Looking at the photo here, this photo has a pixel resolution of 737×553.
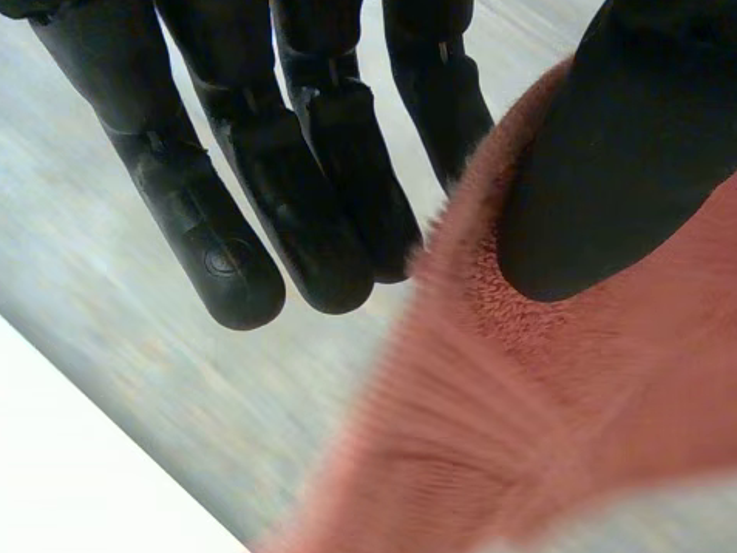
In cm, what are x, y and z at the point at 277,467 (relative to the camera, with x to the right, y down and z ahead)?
(-8.9, 18.8, 59.1)

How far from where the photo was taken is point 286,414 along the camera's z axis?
1.954ft

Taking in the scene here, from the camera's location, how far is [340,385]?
1.914ft

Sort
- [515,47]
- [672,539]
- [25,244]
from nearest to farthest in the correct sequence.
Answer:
[672,539] → [515,47] → [25,244]

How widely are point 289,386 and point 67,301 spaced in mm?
280

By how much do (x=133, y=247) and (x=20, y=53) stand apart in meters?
0.281

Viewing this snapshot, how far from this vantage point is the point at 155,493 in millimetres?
615

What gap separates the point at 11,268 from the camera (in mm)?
708

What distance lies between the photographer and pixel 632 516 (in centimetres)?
51.1

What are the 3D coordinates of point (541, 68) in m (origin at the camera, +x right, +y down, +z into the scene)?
(0.167, -0.199, 0.587)

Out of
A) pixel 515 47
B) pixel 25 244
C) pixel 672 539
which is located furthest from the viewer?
pixel 25 244

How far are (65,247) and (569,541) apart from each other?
0.608m

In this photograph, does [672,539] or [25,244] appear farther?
[25,244]

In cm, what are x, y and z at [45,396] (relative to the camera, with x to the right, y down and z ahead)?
(-34.0, 12.7, 65.0)

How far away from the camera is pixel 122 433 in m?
0.647

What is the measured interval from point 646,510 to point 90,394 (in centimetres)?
57.2

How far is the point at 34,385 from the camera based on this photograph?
654 millimetres

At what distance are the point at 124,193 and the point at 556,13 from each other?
1.601 ft

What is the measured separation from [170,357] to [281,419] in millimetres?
142

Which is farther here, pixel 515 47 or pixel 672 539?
pixel 515 47

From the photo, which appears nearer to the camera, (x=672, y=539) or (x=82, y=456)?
(x=672, y=539)

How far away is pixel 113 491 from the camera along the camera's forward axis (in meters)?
0.605

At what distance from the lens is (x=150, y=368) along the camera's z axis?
0.649 metres
